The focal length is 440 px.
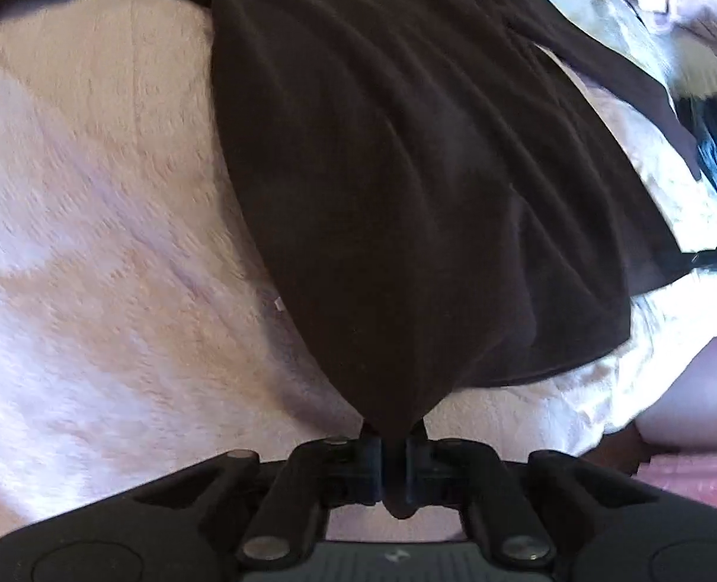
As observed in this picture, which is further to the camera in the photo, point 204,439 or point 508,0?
point 508,0

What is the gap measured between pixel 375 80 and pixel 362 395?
186 mm

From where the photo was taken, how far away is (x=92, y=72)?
0.21 m

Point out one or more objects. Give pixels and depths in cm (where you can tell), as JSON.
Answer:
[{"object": "dark garment", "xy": [405, 173]}, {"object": "pale pink bedspread", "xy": [80, 232], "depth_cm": 19.0}]

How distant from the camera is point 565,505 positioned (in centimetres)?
7.1

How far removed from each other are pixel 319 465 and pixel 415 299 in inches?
5.00

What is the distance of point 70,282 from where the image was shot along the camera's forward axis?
0.18 m

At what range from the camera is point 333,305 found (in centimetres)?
20.8

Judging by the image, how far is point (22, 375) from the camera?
161 mm

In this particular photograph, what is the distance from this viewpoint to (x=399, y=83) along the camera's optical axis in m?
0.26

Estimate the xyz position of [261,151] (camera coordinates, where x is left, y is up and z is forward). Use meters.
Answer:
(0.052, 0.074, 0.225)

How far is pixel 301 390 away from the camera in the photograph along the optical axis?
8.16 inches

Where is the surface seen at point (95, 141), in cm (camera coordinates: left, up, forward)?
(14.3, 8.3, 20.2)

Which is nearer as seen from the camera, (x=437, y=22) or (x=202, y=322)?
(x=202, y=322)

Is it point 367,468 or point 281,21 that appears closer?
point 367,468

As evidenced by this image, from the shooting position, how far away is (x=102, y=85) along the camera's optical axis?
21.1 cm

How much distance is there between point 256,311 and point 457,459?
13.4cm

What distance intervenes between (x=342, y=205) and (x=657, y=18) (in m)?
1.02
